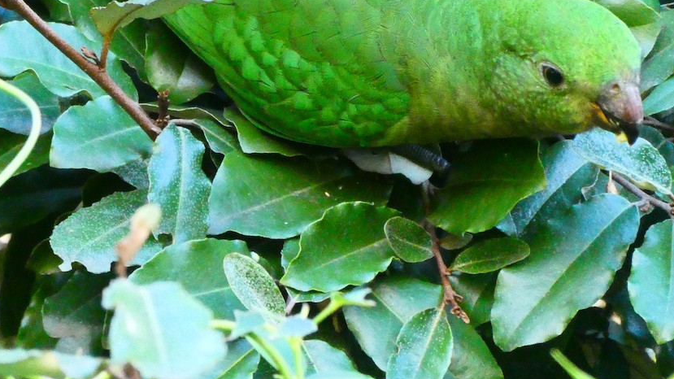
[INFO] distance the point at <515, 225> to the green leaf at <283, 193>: 8 cm
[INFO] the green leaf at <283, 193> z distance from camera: 50 cm
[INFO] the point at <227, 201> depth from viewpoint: 48 cm
